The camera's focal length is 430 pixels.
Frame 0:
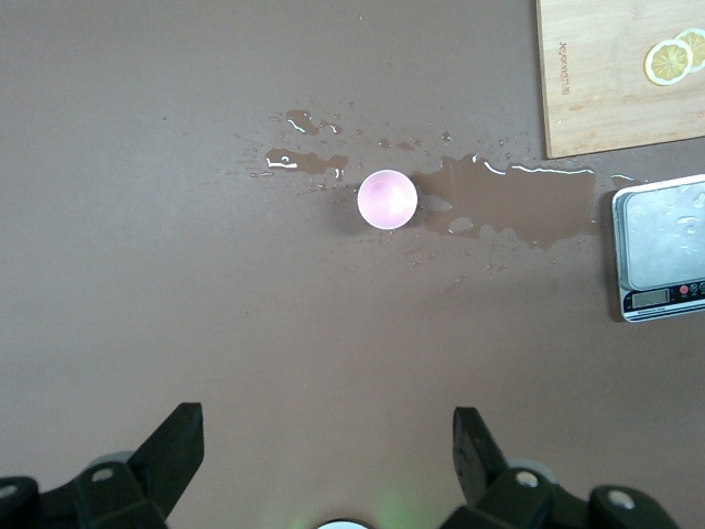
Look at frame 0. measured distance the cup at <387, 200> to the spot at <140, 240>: 0.382 m
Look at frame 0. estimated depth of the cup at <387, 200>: 0.568 m
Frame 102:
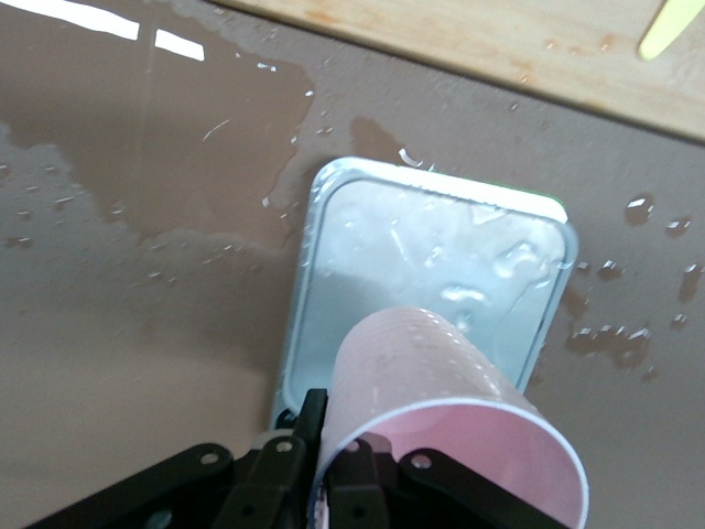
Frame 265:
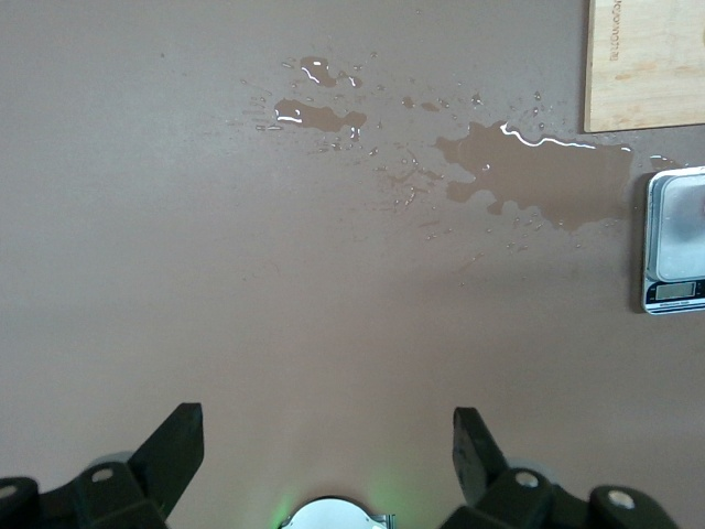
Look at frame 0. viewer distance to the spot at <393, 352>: 0.676 m
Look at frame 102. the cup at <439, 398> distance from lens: 0.110 m
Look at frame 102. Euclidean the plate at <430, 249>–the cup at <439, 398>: 0.123 m
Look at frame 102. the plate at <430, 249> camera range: 0.224 m
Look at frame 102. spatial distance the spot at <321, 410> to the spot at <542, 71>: 0.204 m
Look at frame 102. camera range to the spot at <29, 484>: 0.299 m
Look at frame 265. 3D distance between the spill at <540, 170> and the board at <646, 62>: 0.178 m
